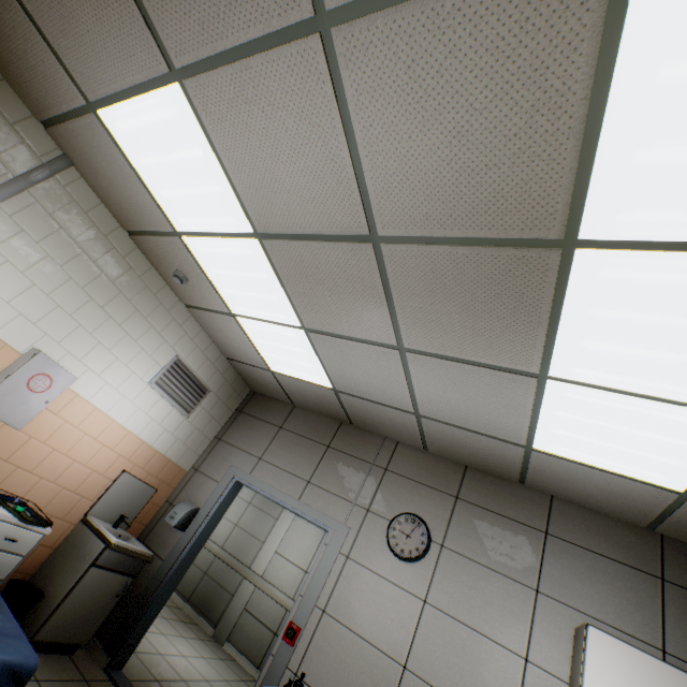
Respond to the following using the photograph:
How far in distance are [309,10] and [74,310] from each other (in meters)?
3.28

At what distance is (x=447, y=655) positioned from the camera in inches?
110

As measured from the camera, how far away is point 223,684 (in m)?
4.68

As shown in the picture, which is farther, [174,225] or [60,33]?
[174,225]

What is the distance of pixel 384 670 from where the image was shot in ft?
9.31

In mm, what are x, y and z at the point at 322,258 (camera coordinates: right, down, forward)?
(-148, -602, 2424)

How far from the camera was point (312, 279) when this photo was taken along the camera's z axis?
2.65m

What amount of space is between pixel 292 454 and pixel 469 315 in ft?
10.4

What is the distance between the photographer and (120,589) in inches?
141

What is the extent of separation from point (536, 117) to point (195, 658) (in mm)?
7034

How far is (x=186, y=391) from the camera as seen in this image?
4.48m

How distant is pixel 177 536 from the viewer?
4.14 metres

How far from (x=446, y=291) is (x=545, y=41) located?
1.19 m

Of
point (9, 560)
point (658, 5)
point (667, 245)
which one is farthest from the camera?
point (9, 560)

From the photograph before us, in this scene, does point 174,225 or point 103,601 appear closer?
point 174,225

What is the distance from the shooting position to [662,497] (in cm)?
257

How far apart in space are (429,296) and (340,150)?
1.00 metres

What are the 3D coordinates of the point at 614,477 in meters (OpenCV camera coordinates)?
(2.11, 1.04, 2.67)

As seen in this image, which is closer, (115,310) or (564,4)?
(564,4)

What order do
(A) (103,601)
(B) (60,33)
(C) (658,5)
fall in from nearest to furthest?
1. (C) (658,5)
2. (B) (60,33)
3. (A) (103,601)

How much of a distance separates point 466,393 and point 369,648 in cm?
236

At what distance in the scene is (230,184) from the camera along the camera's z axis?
7.68 feet

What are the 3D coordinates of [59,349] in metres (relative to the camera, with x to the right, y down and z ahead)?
(-2.69, 0.06, 3.26)
